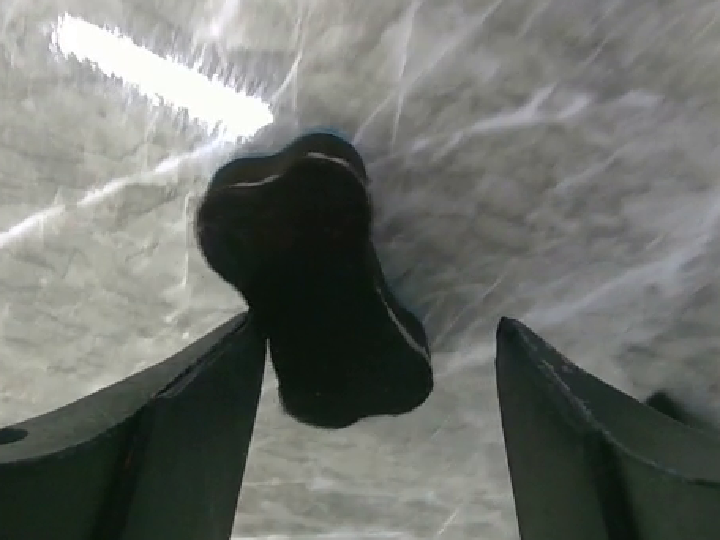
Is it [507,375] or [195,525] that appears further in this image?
[507,375]

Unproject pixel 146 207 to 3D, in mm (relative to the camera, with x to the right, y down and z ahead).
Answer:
(-53, -16, 157)

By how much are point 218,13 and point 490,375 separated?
117 mm

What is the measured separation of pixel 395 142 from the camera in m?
0.14

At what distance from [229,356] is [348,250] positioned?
0.114 feet

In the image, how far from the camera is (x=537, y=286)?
6.28 inches

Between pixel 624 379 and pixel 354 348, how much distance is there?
0.267 ft

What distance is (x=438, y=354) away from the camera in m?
0.17

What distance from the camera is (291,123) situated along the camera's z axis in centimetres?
14.3

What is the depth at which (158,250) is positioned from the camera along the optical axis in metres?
0.16

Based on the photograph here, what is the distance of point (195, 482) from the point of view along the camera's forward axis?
105mm

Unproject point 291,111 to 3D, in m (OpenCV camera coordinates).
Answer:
(-0.015, -0.036, 0.141)

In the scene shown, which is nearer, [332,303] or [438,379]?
[332,303]

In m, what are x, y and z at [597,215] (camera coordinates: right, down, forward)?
(0.058, -0.013, 0.147)

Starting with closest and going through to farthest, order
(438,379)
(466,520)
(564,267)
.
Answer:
(564,267), (438,379), (466,520)

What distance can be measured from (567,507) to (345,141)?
0.09 meters

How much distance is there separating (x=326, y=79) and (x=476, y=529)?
159mm

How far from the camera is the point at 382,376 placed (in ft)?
0.51

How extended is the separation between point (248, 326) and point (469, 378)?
71 millimetres

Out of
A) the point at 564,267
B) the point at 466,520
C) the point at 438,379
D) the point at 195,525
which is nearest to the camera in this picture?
the point at 195,525

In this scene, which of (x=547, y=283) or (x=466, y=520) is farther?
(x=466, y=520)

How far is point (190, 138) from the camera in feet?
0.48

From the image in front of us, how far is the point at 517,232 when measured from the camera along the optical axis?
0.498 feet
